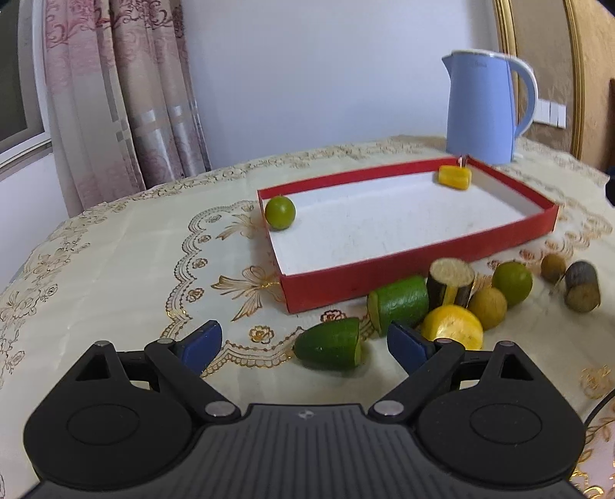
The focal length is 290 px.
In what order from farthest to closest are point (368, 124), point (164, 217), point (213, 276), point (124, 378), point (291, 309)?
1. point (368, 124)
2. point (164, 217)
3. point (213, 276)
4. point (291, 309)
5. point (124, 378)

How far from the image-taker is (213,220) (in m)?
0.365

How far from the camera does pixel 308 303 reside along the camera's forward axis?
0.203 metres

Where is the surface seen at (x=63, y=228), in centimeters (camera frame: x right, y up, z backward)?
(-52.1, 5.8, -45.5)

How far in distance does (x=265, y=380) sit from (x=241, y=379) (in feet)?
0.051

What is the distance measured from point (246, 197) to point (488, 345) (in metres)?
0.362

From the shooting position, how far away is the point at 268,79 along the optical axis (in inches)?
41.07

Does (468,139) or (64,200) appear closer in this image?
(468,139)

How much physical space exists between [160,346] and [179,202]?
404 millimetres

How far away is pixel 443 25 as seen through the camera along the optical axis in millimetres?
722

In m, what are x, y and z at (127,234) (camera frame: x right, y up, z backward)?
(-0.267, 0.031, -0.372)

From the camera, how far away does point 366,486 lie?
0.038 metres

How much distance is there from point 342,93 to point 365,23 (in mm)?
334

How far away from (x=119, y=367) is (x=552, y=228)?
387mm

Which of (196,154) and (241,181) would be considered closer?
(241,181)

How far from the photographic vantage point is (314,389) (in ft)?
0.509

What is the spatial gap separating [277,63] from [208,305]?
1142 mm

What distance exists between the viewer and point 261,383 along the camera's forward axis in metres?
0.162

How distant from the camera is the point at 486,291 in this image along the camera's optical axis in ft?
0.546

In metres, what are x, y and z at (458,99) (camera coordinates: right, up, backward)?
(0.300, 0.306, -0.444)

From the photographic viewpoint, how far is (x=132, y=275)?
28.0cm

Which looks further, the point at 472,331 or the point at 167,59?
the point at 167,59

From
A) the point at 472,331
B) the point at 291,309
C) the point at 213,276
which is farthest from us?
the point at 213,276
